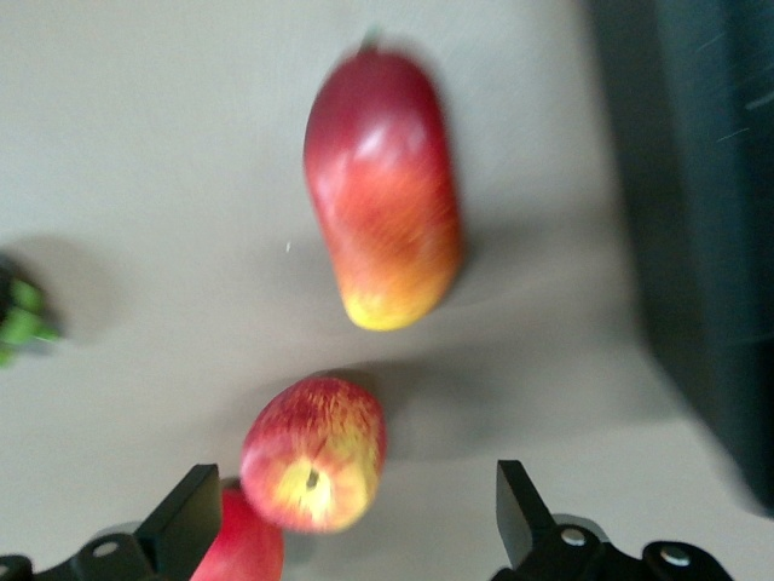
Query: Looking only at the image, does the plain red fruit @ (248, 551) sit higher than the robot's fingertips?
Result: No.
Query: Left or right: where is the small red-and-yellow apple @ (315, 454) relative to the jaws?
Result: left
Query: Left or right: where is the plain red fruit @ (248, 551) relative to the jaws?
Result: left
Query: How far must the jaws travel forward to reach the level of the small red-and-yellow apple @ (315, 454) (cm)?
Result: 4.9 centimetres.
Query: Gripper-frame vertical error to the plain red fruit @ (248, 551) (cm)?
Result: The gripper should go 8.6 centimetres down.
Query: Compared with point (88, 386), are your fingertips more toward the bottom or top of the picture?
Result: The fingertips are nearer the bottom of the picture than point (88, 386).
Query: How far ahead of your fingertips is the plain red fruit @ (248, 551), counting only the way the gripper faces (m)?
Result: Looks like 0.084 metres.
